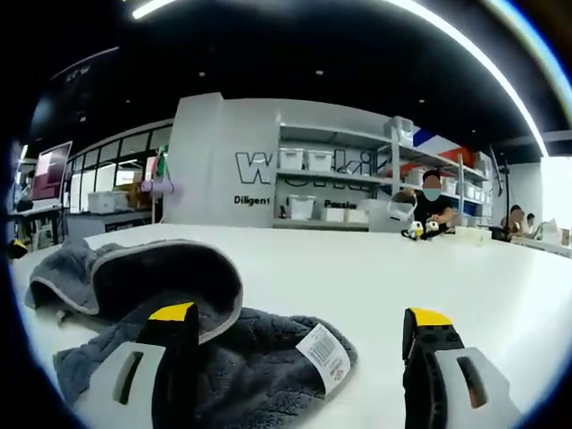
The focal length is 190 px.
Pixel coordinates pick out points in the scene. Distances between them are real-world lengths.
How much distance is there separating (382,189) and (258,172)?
6.185 ft

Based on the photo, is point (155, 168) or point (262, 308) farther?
point (155, 168)

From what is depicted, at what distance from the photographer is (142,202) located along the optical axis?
204.0 centimetres

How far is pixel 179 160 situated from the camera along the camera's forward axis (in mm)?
2246

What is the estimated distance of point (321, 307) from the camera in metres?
0.226

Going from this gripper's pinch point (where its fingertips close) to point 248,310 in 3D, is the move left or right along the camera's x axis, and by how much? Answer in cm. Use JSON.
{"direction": "left", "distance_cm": 5.8}

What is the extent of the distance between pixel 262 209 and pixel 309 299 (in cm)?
245.0

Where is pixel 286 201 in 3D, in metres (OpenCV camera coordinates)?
(-0.160, -0.307, 2.624)

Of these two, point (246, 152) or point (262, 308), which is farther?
point (246, 152)

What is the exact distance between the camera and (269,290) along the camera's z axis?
270 mm

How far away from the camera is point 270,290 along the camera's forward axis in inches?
10.72

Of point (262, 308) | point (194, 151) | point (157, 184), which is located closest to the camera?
point (262, 308)

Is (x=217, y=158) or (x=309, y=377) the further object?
(x=217, y=158)

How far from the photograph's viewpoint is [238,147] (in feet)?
8.161

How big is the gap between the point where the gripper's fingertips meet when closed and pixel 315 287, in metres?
0.171

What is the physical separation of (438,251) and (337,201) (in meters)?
2.195

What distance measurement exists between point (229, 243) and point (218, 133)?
2.484 metres

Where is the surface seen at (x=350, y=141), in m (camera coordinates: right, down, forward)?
(0.714, -1.111, 2.331)

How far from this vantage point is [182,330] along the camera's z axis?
0.071 meters

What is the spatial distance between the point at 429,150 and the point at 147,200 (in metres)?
4.902

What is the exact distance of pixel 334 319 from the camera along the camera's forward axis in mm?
198

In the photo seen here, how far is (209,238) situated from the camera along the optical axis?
624 millimetres

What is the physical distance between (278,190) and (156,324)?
101.53 inches

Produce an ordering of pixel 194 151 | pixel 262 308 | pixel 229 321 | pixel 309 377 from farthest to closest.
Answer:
pixel 194 151 > pixel 262 308 > pixel 229 321 > pixel 309 377

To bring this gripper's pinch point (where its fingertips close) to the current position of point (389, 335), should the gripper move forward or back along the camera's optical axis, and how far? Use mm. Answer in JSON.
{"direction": "forward", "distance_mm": 31}

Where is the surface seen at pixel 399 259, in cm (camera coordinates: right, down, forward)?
(28.0, 9.9, 46.1)

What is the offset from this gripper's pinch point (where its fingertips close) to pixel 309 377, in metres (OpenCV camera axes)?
(-0.003, 0.056, -0.024)
